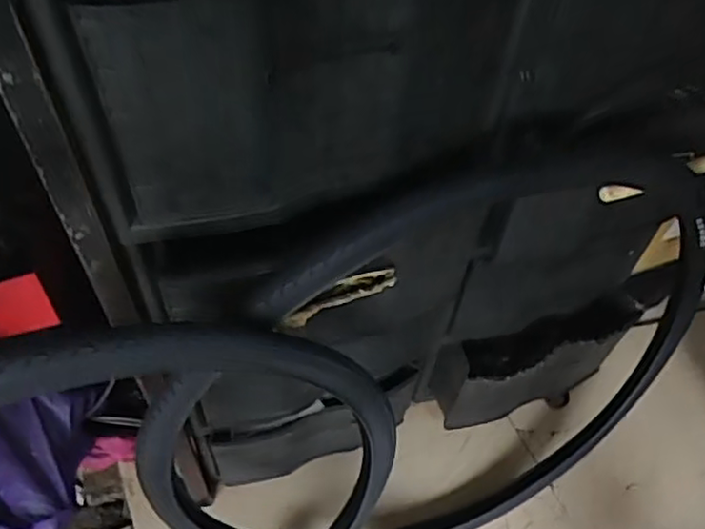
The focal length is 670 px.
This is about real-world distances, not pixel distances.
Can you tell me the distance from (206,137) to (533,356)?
2.374 ft

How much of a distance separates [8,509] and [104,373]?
1.482 ft

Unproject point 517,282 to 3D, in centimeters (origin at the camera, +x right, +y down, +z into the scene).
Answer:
(20.2, 2.3, 81.5)

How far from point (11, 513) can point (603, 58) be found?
78.1 centimetres

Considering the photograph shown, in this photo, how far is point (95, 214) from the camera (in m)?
0.473

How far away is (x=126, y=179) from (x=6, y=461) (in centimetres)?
48.4

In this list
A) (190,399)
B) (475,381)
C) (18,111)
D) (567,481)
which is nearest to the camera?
(18,111)

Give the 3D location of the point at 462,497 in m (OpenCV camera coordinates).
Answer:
(0.167, 0.354, 0.999)

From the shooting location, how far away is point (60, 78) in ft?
1.283

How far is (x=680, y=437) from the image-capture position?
1.057m

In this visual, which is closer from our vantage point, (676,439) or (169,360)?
(169,360)

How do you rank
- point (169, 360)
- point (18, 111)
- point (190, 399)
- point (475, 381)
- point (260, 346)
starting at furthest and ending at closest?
point (475, 381) → point (190, 399) → point (260, 346) → point (169, 360) → point (18, 111)

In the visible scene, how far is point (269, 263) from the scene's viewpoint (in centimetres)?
52.0

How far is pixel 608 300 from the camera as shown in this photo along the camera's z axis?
1023 mm

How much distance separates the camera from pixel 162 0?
0.360 m

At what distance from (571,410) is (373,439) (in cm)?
53.8

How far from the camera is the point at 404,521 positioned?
3.172ft

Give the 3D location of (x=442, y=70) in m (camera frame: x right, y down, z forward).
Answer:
(0.063, -0.137, 0.477)

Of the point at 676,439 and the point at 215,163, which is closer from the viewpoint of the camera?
the point at 215,163

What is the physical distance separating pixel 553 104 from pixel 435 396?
0.595 metres

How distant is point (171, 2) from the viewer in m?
0.357

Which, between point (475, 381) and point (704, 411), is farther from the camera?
point (704, 411)

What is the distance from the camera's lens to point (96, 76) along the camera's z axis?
0.396 metres
